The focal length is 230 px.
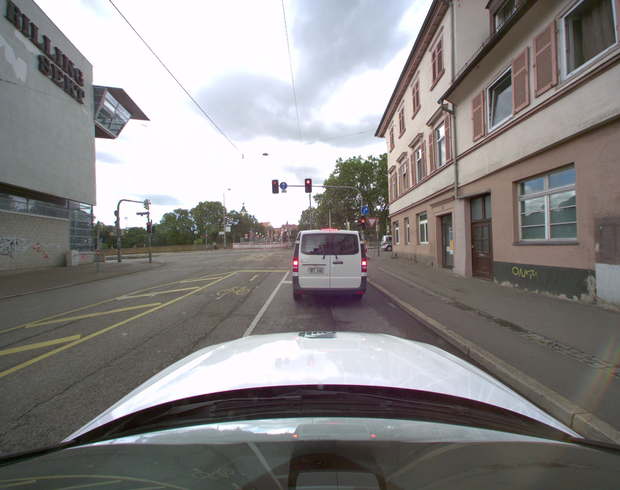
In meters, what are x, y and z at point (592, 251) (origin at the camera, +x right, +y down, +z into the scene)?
(5.86, 0.17, 4.88)

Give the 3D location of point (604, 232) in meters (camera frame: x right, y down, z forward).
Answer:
(5.87, -0.22, 4.70)

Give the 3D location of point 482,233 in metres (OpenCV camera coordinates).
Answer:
(6.16, -0.38, 8.48)

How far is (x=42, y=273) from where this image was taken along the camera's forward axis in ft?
43.0

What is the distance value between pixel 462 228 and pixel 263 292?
26.1 ft

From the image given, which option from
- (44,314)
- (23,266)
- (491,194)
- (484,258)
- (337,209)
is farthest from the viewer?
(337,209)

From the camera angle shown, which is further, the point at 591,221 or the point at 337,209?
the point at 337,209

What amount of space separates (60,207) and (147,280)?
43.2 ft

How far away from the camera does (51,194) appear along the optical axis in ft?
46.9

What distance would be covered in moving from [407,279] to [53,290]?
1358 cm

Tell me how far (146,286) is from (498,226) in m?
12.1

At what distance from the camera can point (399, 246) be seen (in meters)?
17.3

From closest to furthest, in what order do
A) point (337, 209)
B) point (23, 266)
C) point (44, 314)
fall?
point (44, 314), point (23, 266), point (337, 209)

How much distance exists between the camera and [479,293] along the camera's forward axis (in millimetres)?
6372

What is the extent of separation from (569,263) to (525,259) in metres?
1.14

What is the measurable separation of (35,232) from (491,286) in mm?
23938

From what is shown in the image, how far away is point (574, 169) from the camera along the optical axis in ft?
17.0

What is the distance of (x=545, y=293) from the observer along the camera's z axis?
5.92m

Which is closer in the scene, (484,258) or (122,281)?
(484,258)

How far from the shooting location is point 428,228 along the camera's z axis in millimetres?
12247

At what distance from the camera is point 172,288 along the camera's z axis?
26.2 ft

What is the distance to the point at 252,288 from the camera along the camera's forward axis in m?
7.79

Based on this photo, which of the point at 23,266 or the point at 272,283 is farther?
the point at 23,266
